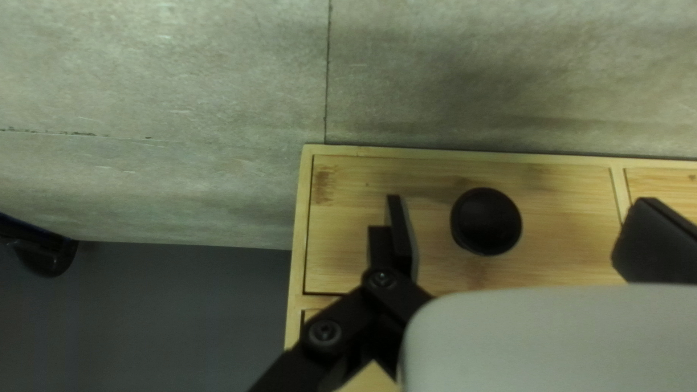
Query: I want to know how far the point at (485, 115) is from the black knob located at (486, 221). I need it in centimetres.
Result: 4.9 centimetres
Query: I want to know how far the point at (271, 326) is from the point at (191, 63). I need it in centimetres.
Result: 42.3 centimetres
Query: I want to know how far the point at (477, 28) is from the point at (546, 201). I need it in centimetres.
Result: 10.5 centimetres
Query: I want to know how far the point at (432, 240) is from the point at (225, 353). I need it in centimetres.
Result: 40.9 centimetres
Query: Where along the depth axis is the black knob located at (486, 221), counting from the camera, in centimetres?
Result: 16.7 centimetres
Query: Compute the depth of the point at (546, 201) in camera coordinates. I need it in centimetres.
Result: 19.4 centimetres
